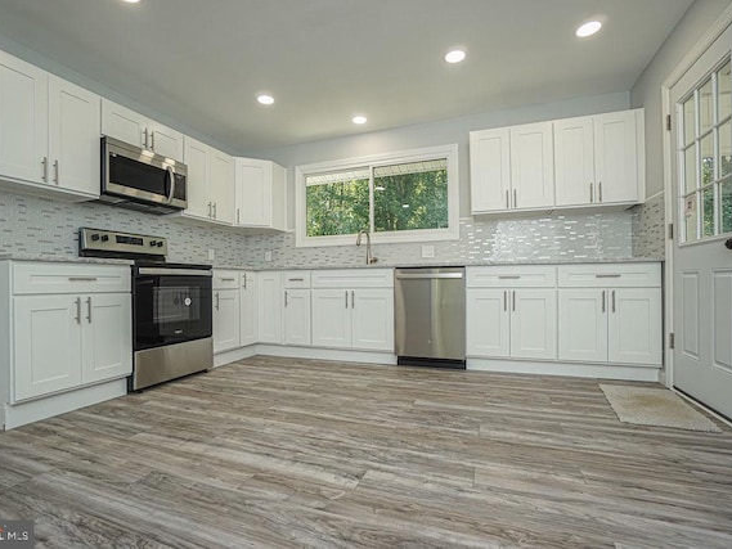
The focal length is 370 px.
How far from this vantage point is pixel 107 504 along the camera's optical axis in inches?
50.5

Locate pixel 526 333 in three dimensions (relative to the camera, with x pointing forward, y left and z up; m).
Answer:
(3.18, -1.36, -0.50)

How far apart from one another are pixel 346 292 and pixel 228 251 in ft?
5.92

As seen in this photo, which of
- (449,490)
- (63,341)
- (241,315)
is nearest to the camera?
(449,490)

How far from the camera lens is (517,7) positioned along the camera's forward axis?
7.66ft

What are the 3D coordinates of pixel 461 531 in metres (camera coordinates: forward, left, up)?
(1.16, -0.30, -0.80)

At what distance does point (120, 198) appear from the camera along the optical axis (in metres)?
2.85

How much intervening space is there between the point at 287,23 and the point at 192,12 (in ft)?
1.92

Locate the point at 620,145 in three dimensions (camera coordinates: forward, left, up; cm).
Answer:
(323, -218, 110)

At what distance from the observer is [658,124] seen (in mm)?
2928

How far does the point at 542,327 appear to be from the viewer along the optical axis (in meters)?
3.15

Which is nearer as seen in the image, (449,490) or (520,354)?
(449,490)

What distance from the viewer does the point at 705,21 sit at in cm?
226

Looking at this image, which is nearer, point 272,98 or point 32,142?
point 32,142

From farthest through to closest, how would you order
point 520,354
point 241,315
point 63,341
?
point 241,315 > point 520,354 > point 63,341

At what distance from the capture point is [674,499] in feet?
4.39

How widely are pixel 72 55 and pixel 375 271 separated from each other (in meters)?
2.94

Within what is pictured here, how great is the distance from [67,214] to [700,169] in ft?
14.5

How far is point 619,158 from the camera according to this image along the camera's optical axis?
3.24m

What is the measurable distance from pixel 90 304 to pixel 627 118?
14.4ft

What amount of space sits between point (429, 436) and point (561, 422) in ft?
2.57

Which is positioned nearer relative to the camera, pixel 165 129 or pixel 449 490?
pixel 449 490

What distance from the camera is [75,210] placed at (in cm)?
283
